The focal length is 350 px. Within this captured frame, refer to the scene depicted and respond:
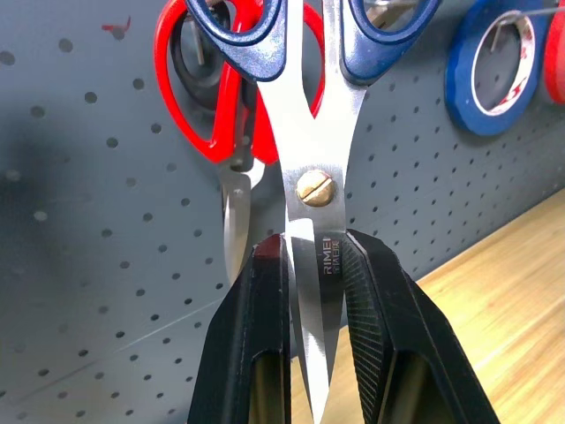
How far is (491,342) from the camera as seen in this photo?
0.275 m

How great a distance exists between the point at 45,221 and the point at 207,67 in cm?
12.1

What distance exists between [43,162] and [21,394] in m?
0.160

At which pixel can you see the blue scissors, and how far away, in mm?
(307, 148), 92 mm

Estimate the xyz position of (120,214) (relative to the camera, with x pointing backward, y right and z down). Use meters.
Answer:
(-0.204, -0.096, 0.000)

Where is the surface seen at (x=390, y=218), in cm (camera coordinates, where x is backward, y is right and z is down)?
(-31.1, 9.7, 0.4)

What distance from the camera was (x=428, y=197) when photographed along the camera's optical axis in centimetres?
32.3

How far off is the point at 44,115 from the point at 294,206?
0.489 feet

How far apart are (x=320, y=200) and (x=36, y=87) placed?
15.6 centimetres

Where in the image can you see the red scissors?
[227,113]

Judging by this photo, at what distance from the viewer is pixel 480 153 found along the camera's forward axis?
0.330 meters

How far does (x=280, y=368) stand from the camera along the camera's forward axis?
6.2 centimetres

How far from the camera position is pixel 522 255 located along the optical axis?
33.9 centimetres

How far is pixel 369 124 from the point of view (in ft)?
0.844

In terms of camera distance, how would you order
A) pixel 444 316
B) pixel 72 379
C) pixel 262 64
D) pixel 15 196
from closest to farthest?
pixel 444 316 → pixel 262 64 → pixel 15 196 → pixel 72 379

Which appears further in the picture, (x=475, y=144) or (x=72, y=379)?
(x=475, y=144)

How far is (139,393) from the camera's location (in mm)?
268

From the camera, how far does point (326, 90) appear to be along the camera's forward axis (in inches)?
3.51

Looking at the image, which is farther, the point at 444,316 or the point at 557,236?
the point at 557,236
